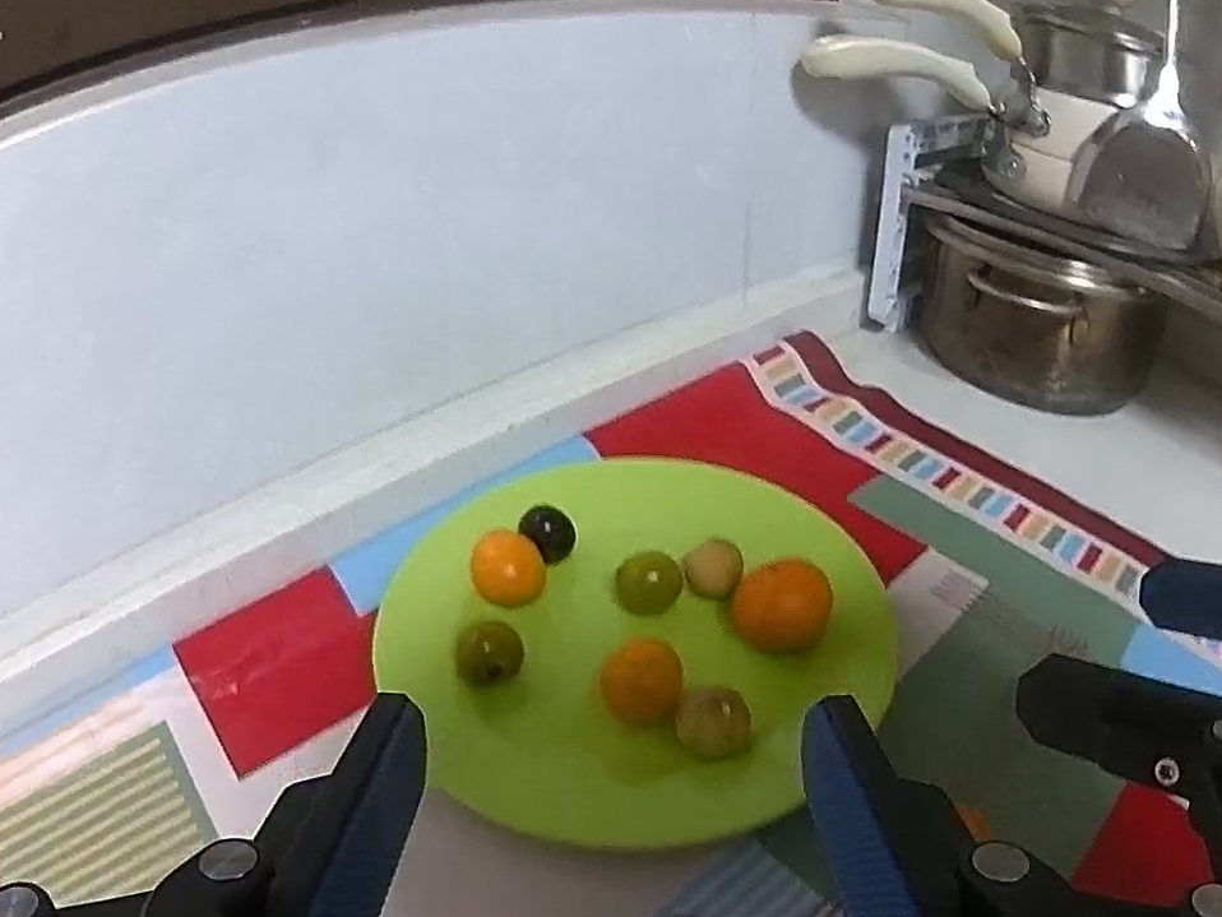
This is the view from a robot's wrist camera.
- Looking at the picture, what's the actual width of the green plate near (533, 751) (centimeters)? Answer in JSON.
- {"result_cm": 21.5}
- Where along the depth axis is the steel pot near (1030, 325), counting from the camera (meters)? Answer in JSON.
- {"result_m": 0.457}
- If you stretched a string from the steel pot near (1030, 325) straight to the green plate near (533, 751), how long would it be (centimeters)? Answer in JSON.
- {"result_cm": 41.0}
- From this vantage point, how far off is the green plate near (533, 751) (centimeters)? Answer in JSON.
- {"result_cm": 28.6}
